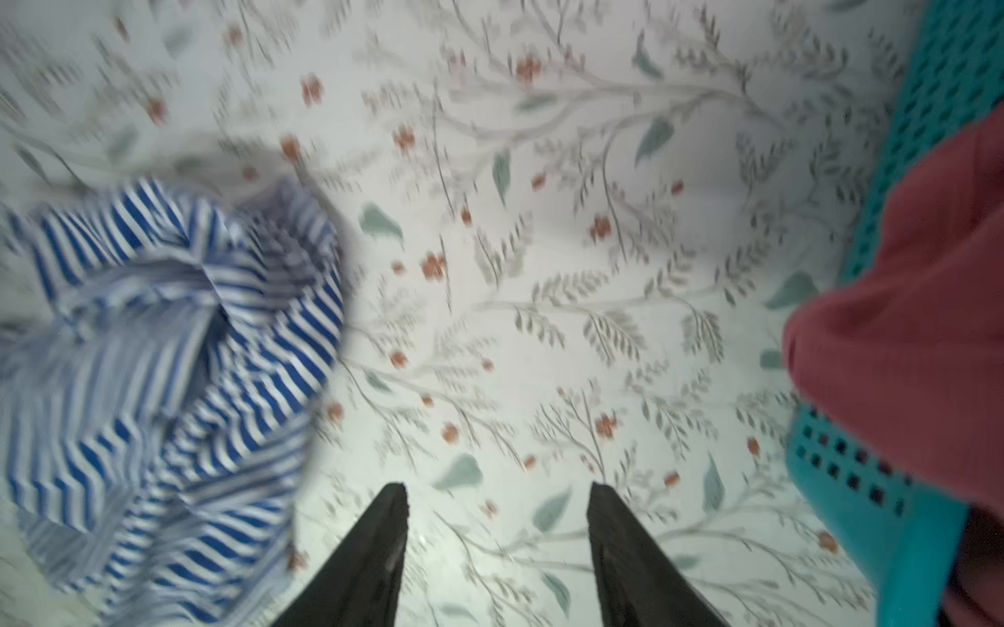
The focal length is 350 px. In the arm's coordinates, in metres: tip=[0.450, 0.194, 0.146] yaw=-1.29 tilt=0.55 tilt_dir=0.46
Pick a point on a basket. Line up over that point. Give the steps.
Basket: pixel (873, 497)
Going straight down, the gripper lands at: (518, 406)
Error right in the image ~ 0.140 m
Error up in the image ~ -0.017 m
Image right, in the arm's axes = (cos(yaw), sin(yaw)) = (cos(-1.29), sin(-1.29)) = (0.277, -0.961)
Image up, in the arm's axes = (-sin(yaw), cos(yaw)) = (0.961, 0.277)
Move = error right * image right + error up * image up = 0.140 * (0.277, -0.961) + (-0.017) * (0.961, 0.277) = (0.022, -0.139) m
New position = tip + move = (0.450, 0.194) + (0.022, -0.139) = (0.472, 0.055) m
Distance to move = sqrt(0.022**2 + (-0.139)**2) = 0.141 m
Already lined up (within 0.02 m)? 0.141 >= 0.02, so no
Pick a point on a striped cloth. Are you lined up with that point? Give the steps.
Striped cloth: pixel (158, 395)
Going straight down, the gripper lands at: (518, 406)
Error right in the image ~ -0.206 m
Error up in the image ~ 0.012 m
Image right, in the arm's axes = (cos(yaw), sin(yaw)) = (cos(-1.29), sin(-1.29)) = (0.277, -0.961)
Image up, in the arm's axes = (-sin(yaw), cos(yaw)) = (0.961, 0.277)
Move = error right * image right + error up * image up = -0.206 * (0.277, -0.961) + 0.012 * (0.961, 0.277) = (-0.046, 0.201) m
New position = tip + move = (0.450, 0.194) + (-0.046, 0.201) = (0.404, 0.395) m
Distance to move = sqrt((-0.046)**2 + 0.201**2) = 0.206 m
Lined up (within 0.02 m)? 0.206 >= 0.02, so no
